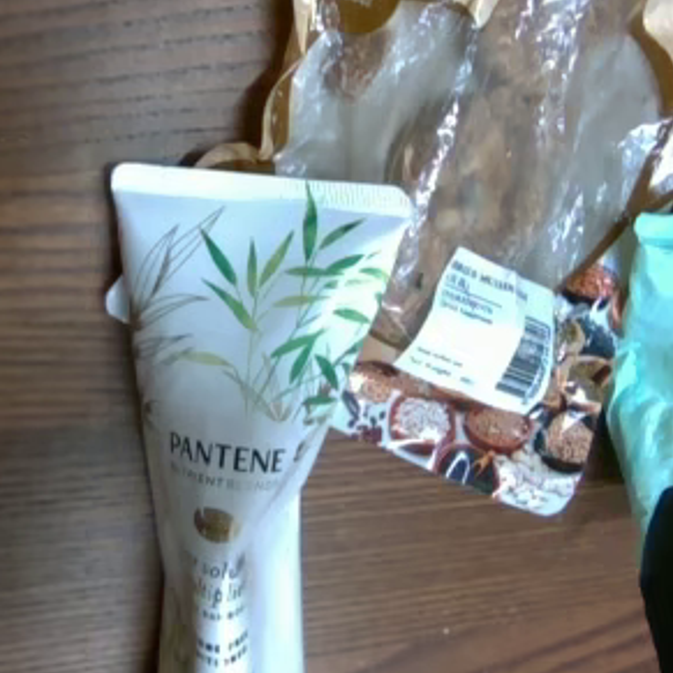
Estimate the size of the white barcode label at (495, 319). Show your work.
Actual span ≈ 3.8 cm
Endpoints: (461, 392), (516, 275)
Apparent span = √((516 - 461)² + (392 - 275)²) = 129 px
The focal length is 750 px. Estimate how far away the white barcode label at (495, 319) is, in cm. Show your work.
Distance = focal length × actual span / apparent span = 750 × 3.8 / 129 = 22.1 cm
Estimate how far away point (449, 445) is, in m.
0.224
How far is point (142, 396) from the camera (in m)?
0.208
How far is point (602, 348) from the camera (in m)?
0.233
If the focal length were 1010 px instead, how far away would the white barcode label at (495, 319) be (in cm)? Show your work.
Distance = focal length × actual span / apparent span = 1010 × 3.8 / 129 = 29.8 cm
